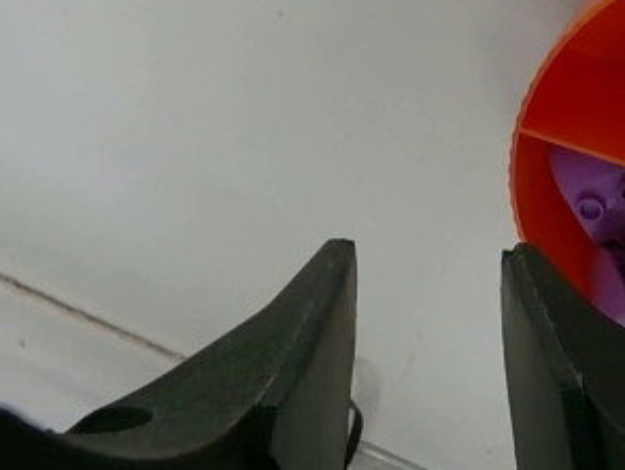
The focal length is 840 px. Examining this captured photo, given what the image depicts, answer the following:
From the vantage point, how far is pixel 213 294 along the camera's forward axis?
478 millimetres

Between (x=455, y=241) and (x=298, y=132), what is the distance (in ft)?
0.292

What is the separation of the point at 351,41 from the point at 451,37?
4.6 cm

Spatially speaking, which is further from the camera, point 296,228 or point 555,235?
point 296,228

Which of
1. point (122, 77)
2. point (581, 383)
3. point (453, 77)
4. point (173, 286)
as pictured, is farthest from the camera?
point (173, 286)

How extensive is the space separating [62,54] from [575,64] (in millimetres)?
268

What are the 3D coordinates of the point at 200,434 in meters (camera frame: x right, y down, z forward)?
(-0.009, 0.016, 0.073)

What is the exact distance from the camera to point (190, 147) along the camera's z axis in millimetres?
428

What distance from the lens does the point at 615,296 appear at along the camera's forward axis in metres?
0.243

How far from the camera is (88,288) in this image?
0.521m

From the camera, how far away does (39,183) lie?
49.2 centimetres

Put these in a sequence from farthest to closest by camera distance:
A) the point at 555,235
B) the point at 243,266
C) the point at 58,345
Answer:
1. the point at 58,345
2. the point at 243,266
3. the point at 555,235

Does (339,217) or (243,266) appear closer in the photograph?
(339,217)

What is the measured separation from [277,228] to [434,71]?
0.127m

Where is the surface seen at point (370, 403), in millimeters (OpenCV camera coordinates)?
(33, 91, 470)

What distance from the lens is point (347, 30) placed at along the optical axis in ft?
1.158

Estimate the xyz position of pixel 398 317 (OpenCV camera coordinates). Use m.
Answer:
(0.044, 0.041, 0.428)

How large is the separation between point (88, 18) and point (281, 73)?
0.339ft

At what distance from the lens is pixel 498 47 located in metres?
0.326

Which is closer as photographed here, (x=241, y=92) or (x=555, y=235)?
(x=555, y=235)

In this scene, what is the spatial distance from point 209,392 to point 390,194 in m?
0.308

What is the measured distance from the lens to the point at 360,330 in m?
0.444

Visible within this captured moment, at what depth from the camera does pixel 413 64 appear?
0.347m
